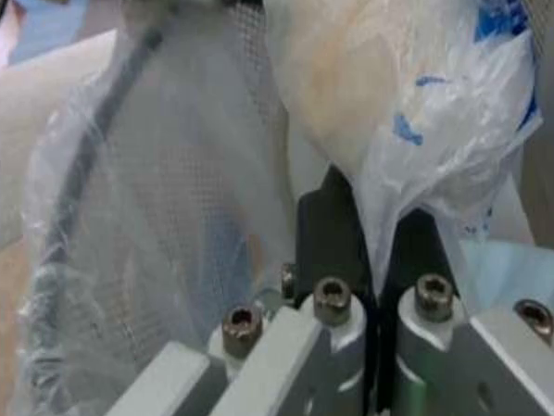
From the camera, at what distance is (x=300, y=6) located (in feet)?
0.416

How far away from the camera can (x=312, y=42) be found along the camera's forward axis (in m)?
0.126

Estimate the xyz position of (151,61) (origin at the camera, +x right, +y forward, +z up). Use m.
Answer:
(-0.057, 0.208, 0.050)

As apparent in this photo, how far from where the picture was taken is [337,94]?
0.400ft

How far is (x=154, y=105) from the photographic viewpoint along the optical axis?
20.9cm

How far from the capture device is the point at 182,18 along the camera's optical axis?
0.212 m

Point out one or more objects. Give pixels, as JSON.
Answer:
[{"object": "trash bin", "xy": [172, 155]}, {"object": "bagged wad", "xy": [396, 34]}]

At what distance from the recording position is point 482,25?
0.375 ft

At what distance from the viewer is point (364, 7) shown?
11.9cm

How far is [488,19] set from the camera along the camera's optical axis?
0.115 metres
